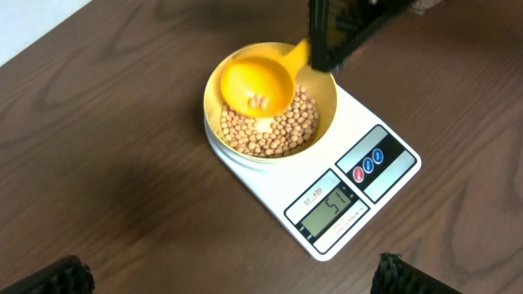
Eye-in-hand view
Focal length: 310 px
Looking down from my wrist, is the white scale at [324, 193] off to my left? Yes or no? Answer: No.
Moving forward 10 cm along where it's aimed, does the hand stay short of the white scale? Yes or no? Answer: Yes.
So if I just push forward from here, do I pass within 4 cm of the pale-yellow bowl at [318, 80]? Yes or no? Answer: No.
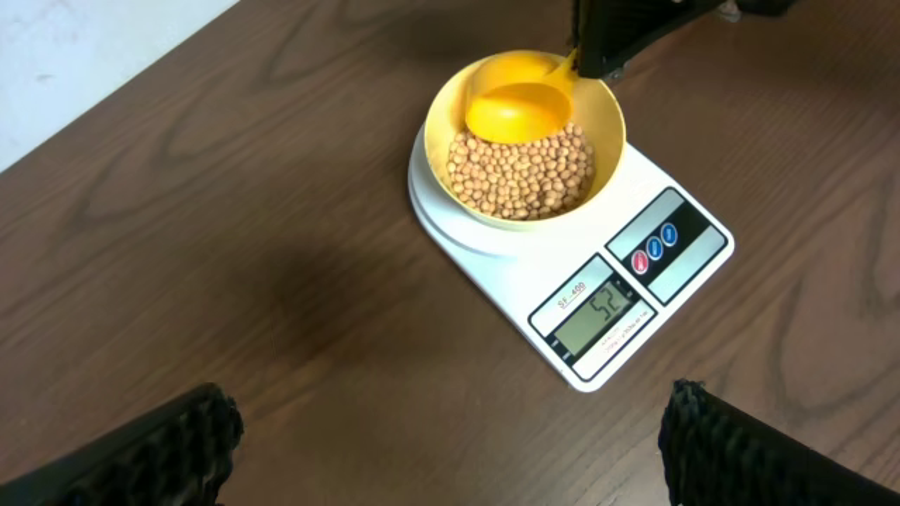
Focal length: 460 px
Looking down from my wrist, is the display off to my left? Yes or no? Answer: No.
Moving forward 10 cm along where it's aimed, does the hand stay short of the pale-yellow bowl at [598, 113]? Yes or no? Answer: Yes.
